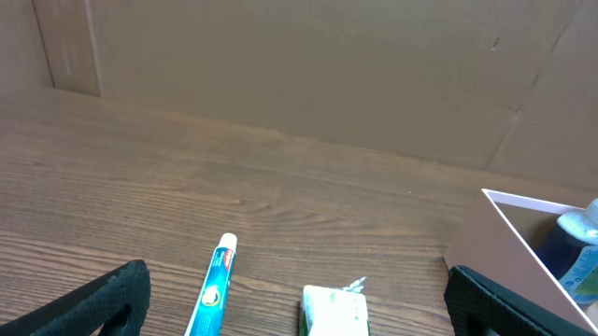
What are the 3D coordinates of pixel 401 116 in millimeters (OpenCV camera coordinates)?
(196, -103, 587)

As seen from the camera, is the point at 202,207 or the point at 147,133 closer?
the point at 202,207

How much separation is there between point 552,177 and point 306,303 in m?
0.657

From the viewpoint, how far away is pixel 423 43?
0.520 metres

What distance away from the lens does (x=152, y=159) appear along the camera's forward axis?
45.1 centimetres

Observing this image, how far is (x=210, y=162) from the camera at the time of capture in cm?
46.9

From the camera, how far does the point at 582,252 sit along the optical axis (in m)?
0.292

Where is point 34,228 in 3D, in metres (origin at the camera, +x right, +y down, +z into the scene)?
(-0.267, 0.059, 0.302)

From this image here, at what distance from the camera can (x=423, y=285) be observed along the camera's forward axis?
1.087ft

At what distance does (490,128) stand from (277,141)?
1.363ft

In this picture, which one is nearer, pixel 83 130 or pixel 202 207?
pixel 202 207

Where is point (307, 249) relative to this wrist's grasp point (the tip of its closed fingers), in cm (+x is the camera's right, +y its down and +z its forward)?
(1.0, 5.8, 25.1)

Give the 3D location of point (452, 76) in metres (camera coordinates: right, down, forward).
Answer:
(0.275, -0.168, 0.543)

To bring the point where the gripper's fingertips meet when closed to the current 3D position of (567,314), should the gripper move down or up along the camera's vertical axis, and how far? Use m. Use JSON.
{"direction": "down", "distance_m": 0.064}

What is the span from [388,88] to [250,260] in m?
0.409

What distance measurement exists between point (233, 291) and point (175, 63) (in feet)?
1.503

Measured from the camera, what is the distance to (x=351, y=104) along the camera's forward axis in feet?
1.910

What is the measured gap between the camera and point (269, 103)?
0.594 metres

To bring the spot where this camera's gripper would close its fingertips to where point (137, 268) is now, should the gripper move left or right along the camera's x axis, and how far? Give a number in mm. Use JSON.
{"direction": "left", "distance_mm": 46}

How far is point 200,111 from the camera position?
2.010 ft

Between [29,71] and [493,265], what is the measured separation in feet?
2.637

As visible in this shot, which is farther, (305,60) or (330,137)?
(330,137)

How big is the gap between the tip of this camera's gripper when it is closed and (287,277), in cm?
22.5

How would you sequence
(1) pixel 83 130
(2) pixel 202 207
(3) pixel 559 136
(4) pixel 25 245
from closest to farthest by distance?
(4) pixel 25 245
(2) pixel 202 207
(1) pixel 83 130
(3) pixel 559 136

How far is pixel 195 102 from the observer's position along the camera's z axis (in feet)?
1.978

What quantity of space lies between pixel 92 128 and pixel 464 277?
22.73 inches

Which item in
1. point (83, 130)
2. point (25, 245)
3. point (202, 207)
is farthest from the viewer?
point (83, 130)
